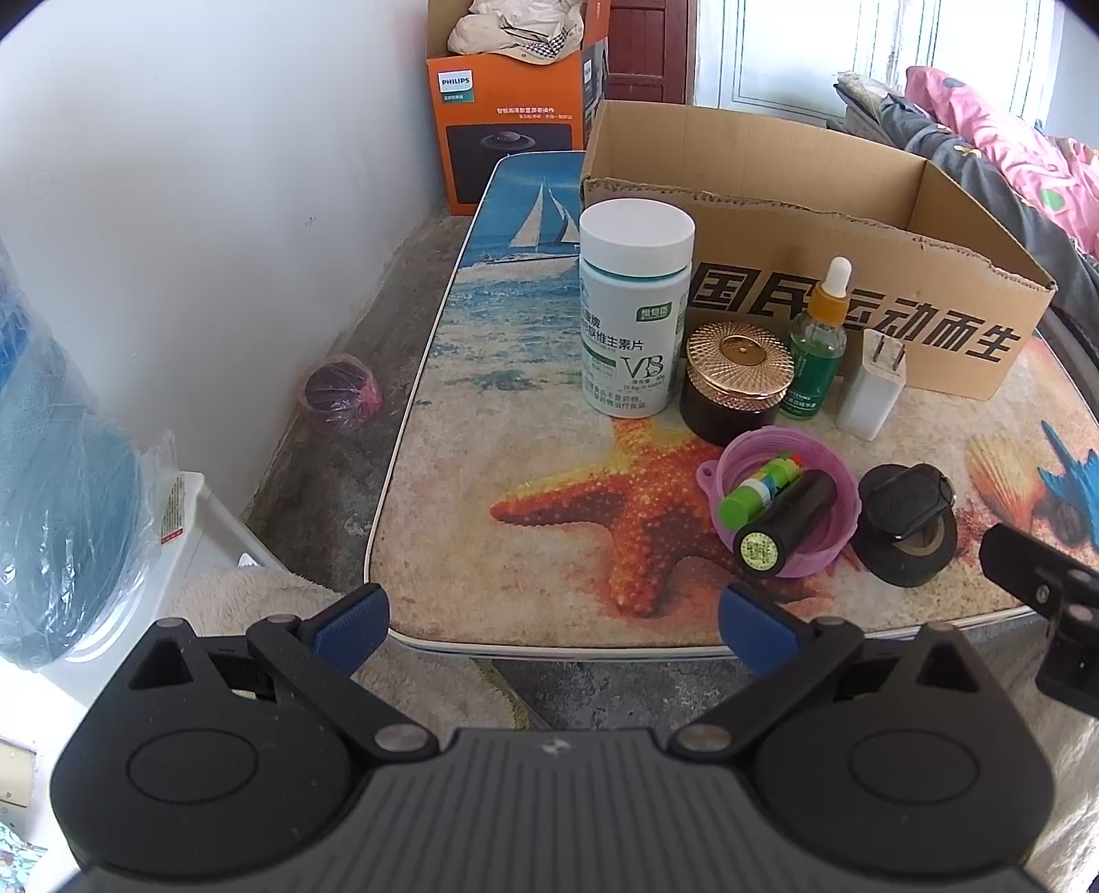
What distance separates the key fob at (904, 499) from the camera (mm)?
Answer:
Maybe 209 mm.
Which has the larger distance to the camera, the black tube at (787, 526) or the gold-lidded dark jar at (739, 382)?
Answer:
That would be the gold-lidded dark jar.
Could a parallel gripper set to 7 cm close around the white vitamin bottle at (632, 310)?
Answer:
Yes.
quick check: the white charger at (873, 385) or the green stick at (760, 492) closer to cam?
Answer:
The green stick is closer.
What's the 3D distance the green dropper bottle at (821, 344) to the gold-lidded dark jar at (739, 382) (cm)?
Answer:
Looks like 5.4 cm.
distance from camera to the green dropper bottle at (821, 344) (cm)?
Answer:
23.5 cm, roughly.
